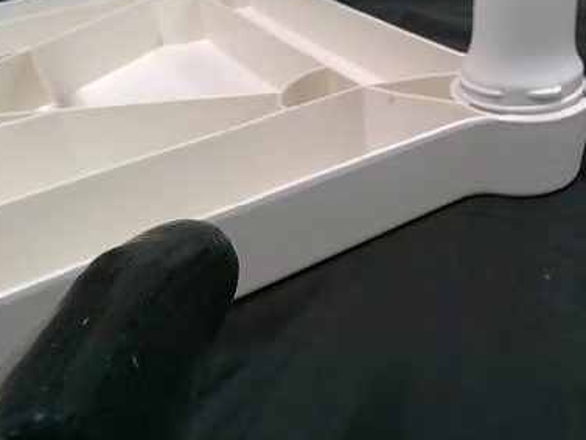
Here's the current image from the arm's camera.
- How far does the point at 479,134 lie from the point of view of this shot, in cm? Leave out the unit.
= 22.4
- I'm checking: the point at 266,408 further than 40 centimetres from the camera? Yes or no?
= No
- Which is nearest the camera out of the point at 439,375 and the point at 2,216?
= point at 439,375
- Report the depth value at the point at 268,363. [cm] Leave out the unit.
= 18.9
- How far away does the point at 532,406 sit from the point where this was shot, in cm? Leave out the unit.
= 16.0
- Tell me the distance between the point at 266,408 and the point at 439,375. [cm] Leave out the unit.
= 4.8
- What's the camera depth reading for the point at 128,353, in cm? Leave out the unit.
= 7.0
